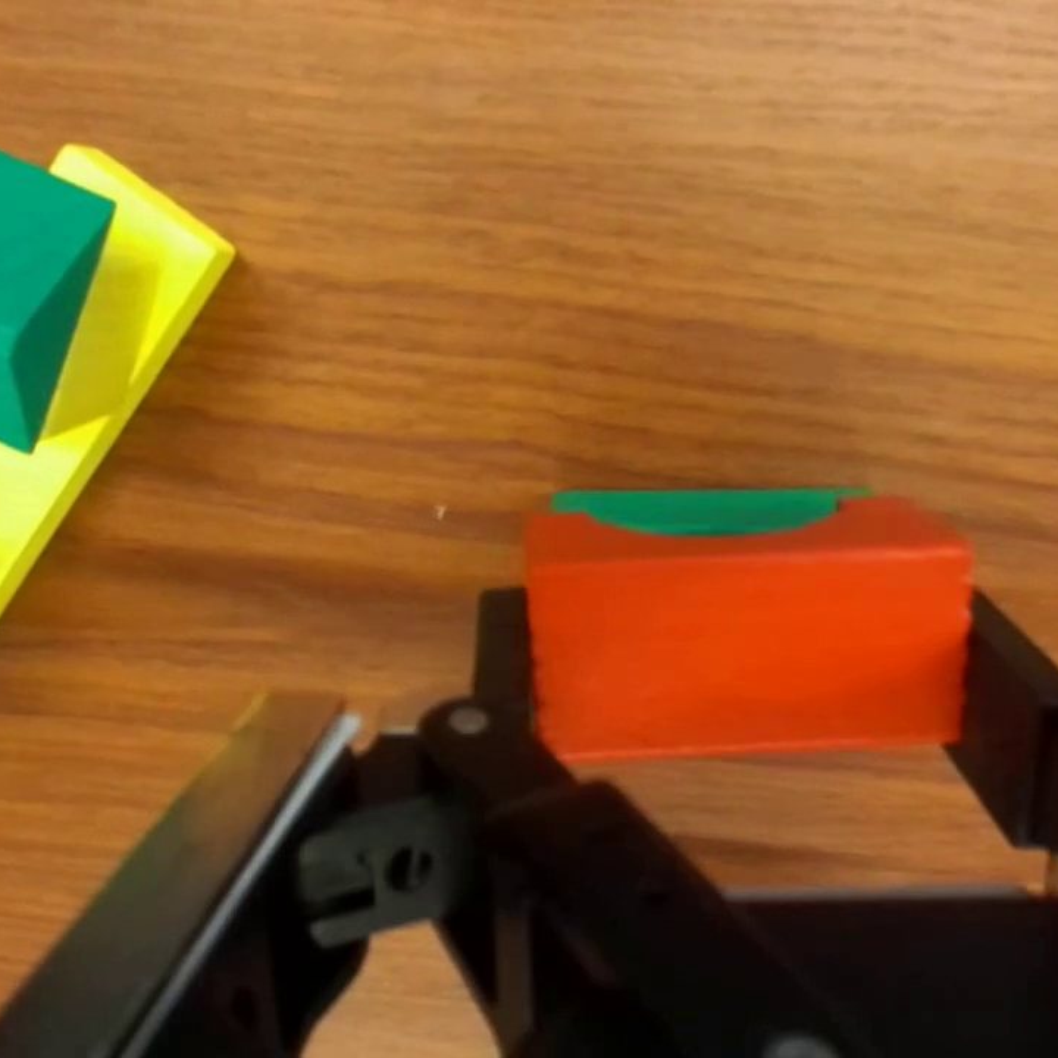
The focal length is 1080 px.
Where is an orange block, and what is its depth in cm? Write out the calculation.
Location: (775, 641)
Opposite edges: (533, 637), (969, 618)
Size in the image = sqrt((969 - 533)^2 + (637 - 618)^2) = 436 px
True size ≈ 6.0 cm
Distance from the camera = focal length * true size / size in the image = 1080 * 6.0 / 436 = 14.9 cm
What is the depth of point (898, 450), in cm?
20.0
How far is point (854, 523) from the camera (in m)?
0.16
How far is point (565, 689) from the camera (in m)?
0.15
